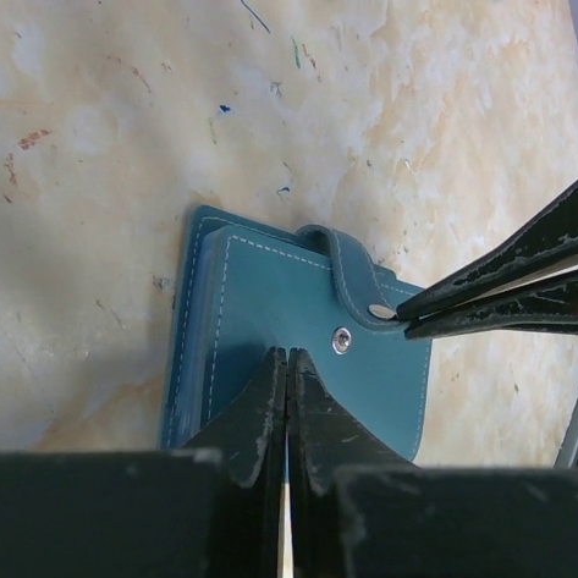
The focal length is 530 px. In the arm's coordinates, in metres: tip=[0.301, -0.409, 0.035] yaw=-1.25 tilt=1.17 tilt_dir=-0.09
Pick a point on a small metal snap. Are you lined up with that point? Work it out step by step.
Small metal snap: pixel (341, 336)
Going straight down, the gripper lands at: (237, 362)
Error right in the picture ≈ 0.028 m
Error up in the picture ≈ 0.009 m
Picture right, in the arm's axes = (cos(yaw), sin(yaw)) = (cos(-1.25), sin(-1.25)) = (0.315, -0.949)
Picture up, in the arm's axes = (-sin(yaw), cos(yaw)) = (0.949, 0.315)
Move = error right · picture right + error up · picture up = 0.028 · (0.315, -0.949) + 0.009 · (0.949, 0.315) = (0.017, -0.024) m
Target = tip + move = (0.301, -0.409) + (0.017, -0.024) = (0.318, -0.433) m
Distance to move = √(0.017² + (-0.024)²) = 0.029 m
Lined up (within 0.02 m)? 0.029 ≥ 0.02, so no
